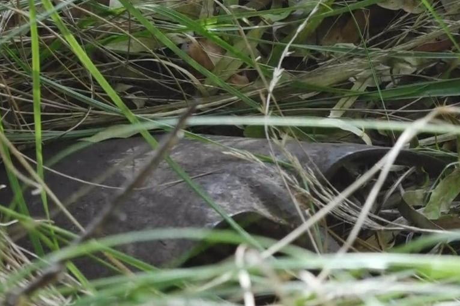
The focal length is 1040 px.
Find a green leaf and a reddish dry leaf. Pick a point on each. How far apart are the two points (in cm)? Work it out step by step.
Green leaf: at (444, 194), depth ~ 93.2 cm
Reddish dry leaf: at (346, 29), depth ~ 107.7 cm
Gap across the image ~ 18.1 cm
Depth gap = 107.7 - 93.2 = 14.5 cm
Total distance = sqrt(gap across the image**2 + depth gap**2) = sqrt(18.1**2 + 14.5**2) = 23.2 cm
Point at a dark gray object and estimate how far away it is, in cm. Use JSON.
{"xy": [180, 201], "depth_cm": 80.7}
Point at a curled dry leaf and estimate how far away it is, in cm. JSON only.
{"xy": [212, 58], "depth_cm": 103.2}
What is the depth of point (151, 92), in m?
1.02
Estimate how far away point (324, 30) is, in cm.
107.5
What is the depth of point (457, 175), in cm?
94.0
